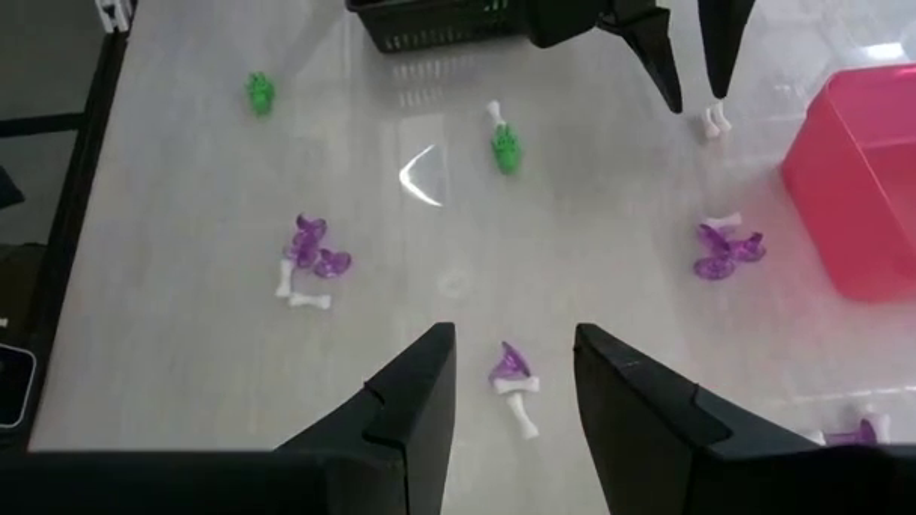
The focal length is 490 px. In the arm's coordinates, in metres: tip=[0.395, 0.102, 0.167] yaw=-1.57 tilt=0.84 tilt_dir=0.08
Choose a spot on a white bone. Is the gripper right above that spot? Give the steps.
White bone: at (522, 413)
Spot straight below the gripper: (529, 451)
Gap right in the picture ≈ -0.004 m
Gap up in the picture ≈ 0.019 m
Picture right, in the arm's axes = (cos(yaw), sin(yaw)) = (cos(-1.57), sin(-1.57)) = (0.001, -1.000)
Picture up, in the arm's axes = (-sin(yaw), cos(yaw)) = (1.000, 0.001)
Move = gap right × picture right + gap up × picture up = -0.004 × (0.001, -1.000) + 0.019 × (1.000, 0.001) = (0.019, 0.004) m
Goal = tip + move = (0.395, 0.102) + (0.019, 0.004) = (0.414, 0.106) m
Distance to move = √(0.019² + 0.004²) = 0.019 m
Lined up (within 0.02 m)? 0.019 < 0.02, so yes
